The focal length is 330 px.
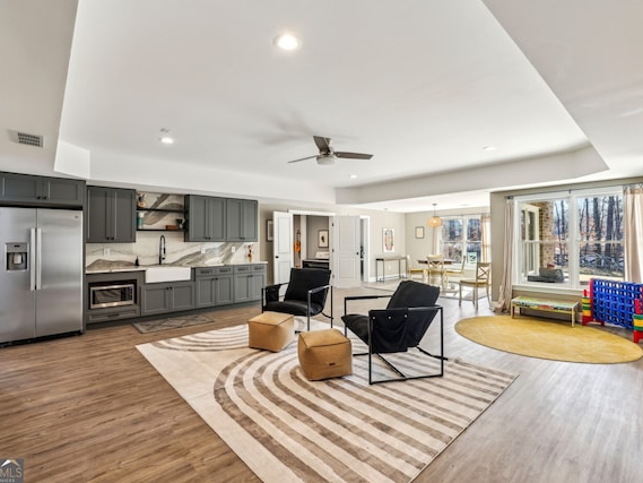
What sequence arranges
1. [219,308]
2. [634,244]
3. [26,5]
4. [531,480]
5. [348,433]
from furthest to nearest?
[219,308] → [634,244] → [348,433] → [531,480] → [26,5]

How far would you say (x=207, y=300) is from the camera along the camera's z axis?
5.94 meters

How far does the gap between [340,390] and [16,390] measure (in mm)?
2874

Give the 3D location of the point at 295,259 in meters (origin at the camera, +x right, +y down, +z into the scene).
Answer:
(-0.83, 0.57, 10.22)

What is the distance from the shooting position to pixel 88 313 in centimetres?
473

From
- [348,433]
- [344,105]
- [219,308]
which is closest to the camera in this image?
[348,433]

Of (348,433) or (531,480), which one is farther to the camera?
(348,433)

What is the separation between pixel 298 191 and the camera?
7.15m

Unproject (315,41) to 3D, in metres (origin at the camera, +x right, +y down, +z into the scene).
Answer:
(-0.04, -1.31, 2.14)

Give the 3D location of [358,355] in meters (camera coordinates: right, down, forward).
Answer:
(0.41, 1.26, 3.64)

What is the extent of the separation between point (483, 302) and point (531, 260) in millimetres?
1315

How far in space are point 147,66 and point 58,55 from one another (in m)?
0.85

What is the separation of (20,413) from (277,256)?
5.36m

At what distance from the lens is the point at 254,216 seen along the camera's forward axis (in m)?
6.89

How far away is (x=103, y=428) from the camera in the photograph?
2.29 meters

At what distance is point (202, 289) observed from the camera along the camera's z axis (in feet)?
19.3

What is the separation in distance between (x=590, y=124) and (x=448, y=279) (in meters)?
7.30

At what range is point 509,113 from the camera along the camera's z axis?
11.1 feet

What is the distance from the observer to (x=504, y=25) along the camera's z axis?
1.57 metres

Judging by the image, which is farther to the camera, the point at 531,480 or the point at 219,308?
the point at 219,308

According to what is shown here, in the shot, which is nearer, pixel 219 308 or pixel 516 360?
pixel 516 360

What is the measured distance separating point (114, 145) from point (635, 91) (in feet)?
17.3

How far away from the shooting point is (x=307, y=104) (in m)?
3.13
